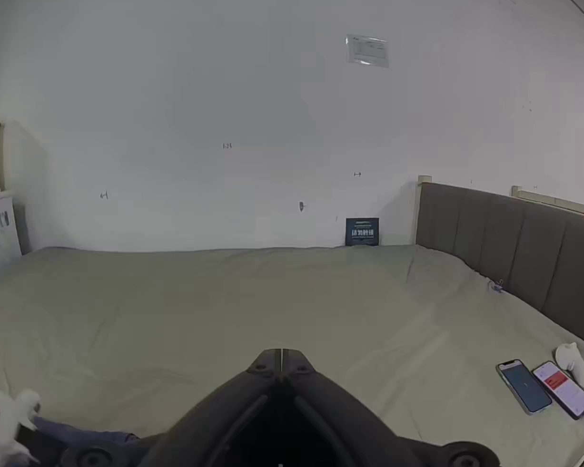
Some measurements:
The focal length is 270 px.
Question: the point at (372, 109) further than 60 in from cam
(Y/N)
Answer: N

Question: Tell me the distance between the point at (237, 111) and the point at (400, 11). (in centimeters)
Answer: Roughly 105.6 cm

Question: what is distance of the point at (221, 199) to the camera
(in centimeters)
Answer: Roughly 119.0 cm

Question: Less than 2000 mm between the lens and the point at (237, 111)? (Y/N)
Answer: Y

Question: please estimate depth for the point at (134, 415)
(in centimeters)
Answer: Roughly 31.0 cm

